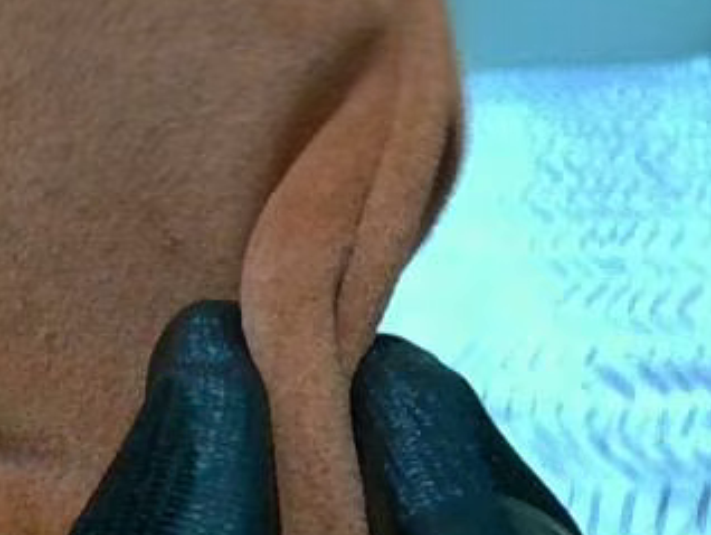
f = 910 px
So how far is the spot at [318, 352] from the spot at [437, 113]? Measure in m. Round it.
0.03m
So how far is the spot at [141, 144] from the spot at [220, 99]? Measure in m. Round it.
0.01m
So how far is the spot at [408, 79] from the spot at [542, 245]? Measure in m. Round it.
0.57m
